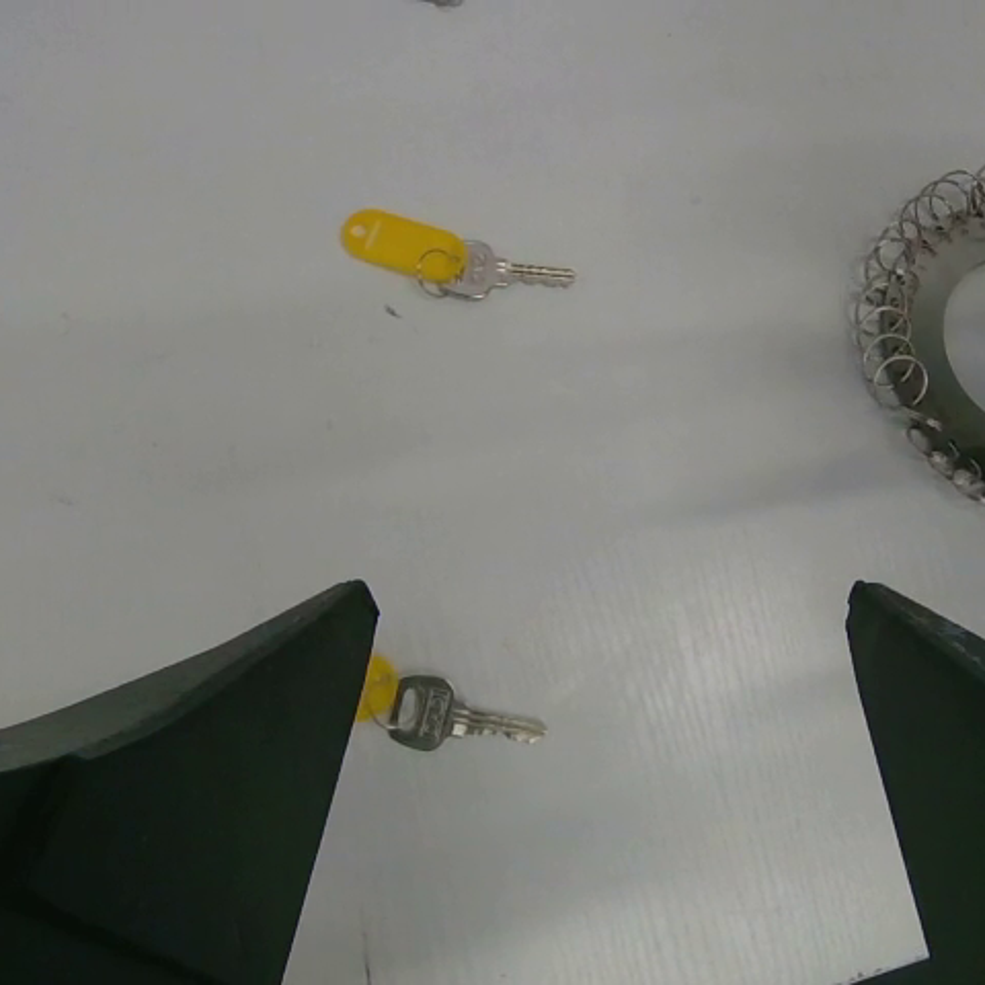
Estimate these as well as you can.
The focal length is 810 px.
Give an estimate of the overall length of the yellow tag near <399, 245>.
1.9 inches
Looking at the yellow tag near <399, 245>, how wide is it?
0.8 inches
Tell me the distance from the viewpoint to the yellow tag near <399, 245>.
12.2 inches
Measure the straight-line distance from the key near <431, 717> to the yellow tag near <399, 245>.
7.0 inches
